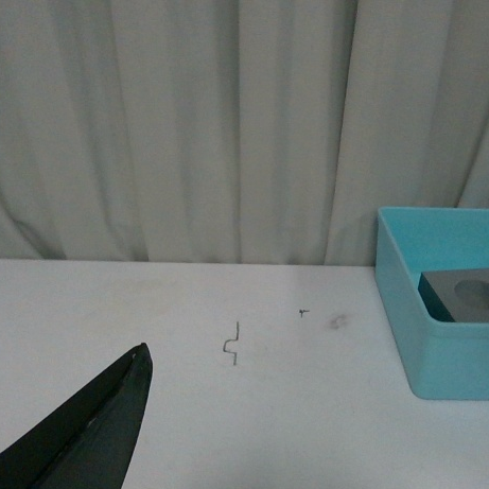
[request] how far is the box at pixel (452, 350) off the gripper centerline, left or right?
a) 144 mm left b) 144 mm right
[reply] b
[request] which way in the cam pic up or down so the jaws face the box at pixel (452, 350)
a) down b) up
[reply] a
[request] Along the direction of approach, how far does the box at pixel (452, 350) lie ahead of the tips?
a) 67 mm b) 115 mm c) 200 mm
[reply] c
